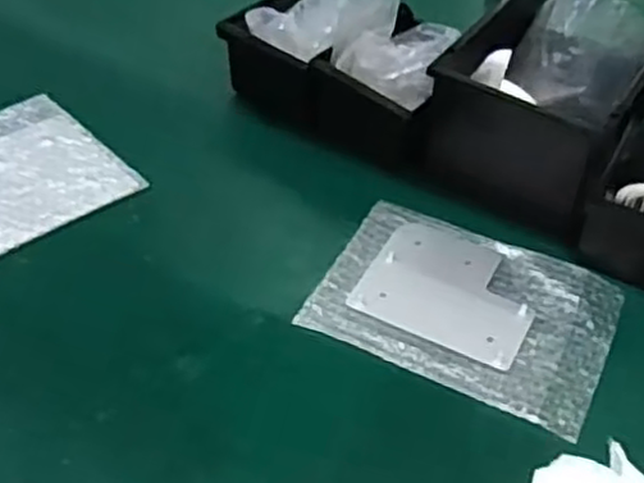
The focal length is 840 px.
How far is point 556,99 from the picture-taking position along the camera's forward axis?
2.383 feet

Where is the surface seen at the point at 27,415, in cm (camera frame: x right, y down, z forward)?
(-19.9, 12.0, 59.4)

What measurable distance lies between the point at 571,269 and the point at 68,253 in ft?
1.308

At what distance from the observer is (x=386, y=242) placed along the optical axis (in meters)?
0.692

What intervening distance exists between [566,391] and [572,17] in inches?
13.62

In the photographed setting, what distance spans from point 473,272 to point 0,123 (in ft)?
1.445

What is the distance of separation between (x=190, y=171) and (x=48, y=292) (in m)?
0.163

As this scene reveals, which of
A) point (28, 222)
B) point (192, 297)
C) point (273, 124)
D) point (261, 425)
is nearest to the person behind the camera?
point (261, 425)

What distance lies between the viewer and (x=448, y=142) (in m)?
0.762

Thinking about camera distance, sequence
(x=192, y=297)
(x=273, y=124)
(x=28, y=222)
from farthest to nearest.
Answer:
(x=273, y=124) > (x=28, y=222) > (x=192, y=297)

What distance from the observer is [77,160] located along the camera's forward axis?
756mm

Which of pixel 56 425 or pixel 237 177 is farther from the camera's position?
pixel 237 177

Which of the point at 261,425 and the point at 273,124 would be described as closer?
the point at 261,425

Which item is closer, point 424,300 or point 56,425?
point 56,425

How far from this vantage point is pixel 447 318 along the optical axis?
0.637 metres

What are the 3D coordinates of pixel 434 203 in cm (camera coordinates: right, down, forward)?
(10.4, -3.5, 77.0)

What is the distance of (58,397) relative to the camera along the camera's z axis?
602mm

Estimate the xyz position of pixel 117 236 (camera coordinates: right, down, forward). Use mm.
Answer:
(-160, -3, 692)

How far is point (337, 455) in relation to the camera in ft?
1.830

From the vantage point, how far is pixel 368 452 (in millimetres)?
559

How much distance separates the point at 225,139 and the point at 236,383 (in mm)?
271

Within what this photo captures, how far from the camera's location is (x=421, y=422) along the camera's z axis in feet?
1.877

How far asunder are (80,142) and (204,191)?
131mm
